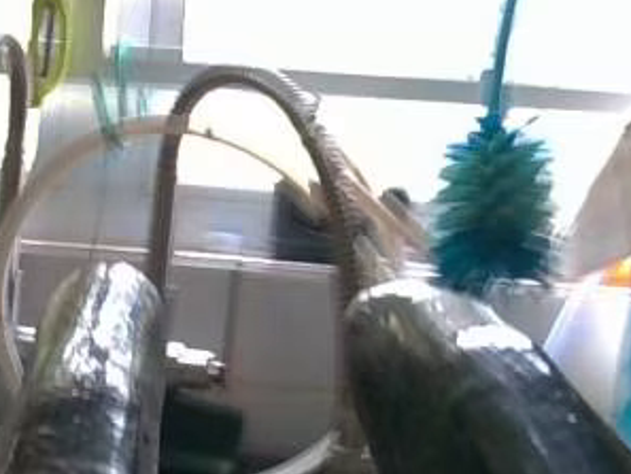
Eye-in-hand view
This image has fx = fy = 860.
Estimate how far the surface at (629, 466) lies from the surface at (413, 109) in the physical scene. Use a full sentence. distance from the surface at (413, 109) to the surface at (629, 466) is roughly 605mm
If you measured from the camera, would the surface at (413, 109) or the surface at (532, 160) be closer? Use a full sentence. Of the surface at (413, 109) and the surface at (532, 160), the shallower in depth is the surface at (532, 160).
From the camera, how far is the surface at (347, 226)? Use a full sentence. The camera is separated from the surface at (347, 226) by 434mm.
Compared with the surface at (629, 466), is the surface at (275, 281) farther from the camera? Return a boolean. True
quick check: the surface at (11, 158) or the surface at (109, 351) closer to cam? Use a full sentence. Out of the surface at (11, 158) and the surface at (109, 351), closest to the camera is the surface at (109, 351).
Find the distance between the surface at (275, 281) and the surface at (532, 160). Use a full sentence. The vector from the surface at (275, 281) to the surface at (532, 160) has a length of 185mm.
